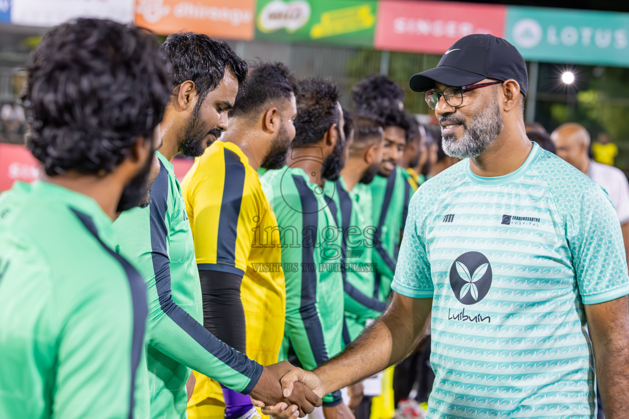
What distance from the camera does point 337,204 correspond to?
3.74 meters

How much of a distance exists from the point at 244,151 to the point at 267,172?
0.47m

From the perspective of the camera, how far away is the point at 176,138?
2068 mm

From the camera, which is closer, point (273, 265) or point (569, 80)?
point (273, 265)

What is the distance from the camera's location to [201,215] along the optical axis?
231 cm

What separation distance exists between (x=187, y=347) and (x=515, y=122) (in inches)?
54.0

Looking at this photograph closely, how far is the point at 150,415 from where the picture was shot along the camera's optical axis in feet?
5.73

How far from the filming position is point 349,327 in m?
4.02

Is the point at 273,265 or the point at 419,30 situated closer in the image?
the point at 273,265

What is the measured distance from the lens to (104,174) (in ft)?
3.39

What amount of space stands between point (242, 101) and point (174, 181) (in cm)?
103

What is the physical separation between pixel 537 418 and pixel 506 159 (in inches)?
33.6

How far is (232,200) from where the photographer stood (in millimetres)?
2336

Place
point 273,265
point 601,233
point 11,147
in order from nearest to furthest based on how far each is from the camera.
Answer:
point 601,233
point 273,265
point 11,147

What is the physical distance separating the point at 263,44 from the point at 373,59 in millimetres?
2201

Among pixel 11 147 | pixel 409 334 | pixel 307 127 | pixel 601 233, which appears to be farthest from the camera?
pixel 11 147

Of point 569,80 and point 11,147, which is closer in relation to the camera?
point 569,80

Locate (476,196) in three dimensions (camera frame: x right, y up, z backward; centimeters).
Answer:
(56, 5, -196)

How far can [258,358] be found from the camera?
2660mm

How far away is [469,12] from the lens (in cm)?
1012

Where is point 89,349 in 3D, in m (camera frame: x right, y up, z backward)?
(-0.36, -0.22, -0.89)

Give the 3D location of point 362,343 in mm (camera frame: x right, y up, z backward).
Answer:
(183, -517, -2170)

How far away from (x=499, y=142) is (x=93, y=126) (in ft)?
4.79
